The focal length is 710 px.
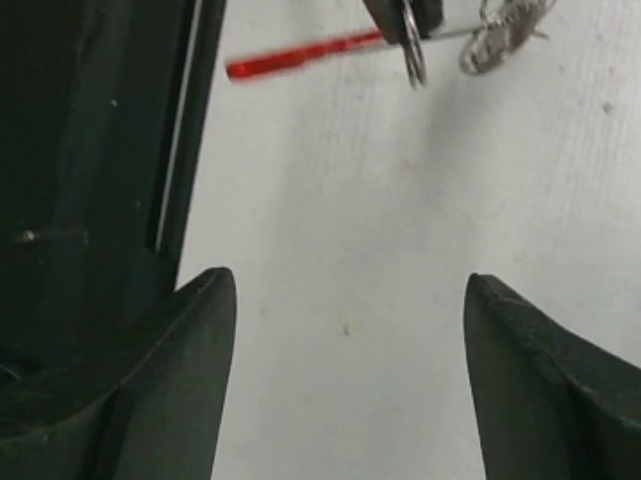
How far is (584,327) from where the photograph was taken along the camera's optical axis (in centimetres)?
37.7

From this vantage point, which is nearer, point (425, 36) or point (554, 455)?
point (554, 455)

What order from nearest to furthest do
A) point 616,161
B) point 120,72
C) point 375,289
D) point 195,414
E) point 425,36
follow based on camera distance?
point 195,414
point 425,36
point 616,161
point 375,289
point 120,72

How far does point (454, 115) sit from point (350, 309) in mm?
125

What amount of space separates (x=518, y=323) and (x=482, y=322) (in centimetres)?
1.4

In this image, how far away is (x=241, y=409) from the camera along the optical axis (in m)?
0.432

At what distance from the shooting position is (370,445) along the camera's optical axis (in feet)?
1.357

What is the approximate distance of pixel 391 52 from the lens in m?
0.388

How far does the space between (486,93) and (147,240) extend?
0.222 meters

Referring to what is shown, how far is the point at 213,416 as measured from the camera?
5.19 inches

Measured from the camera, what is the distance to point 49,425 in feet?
0.234

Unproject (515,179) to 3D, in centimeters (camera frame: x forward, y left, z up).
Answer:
(37.9, -10.7, 3.3)

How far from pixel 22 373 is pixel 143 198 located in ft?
0.455

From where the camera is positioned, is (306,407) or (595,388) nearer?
(595,388)

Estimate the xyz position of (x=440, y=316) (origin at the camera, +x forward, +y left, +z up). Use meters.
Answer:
(0.396, -0.068, -0.043)

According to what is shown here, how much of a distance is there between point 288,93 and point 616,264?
0.678ft

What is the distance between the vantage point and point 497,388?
0.373ft

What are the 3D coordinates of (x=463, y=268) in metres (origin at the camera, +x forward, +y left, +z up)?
(0.391, -0.080, -0.016)

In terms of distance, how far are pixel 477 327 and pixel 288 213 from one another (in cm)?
28.8

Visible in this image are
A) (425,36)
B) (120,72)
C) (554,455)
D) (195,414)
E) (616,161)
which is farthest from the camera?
(120,72)

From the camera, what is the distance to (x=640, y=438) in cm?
6.2

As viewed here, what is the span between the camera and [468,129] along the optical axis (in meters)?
0.382

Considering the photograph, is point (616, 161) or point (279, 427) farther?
point (279, 427)
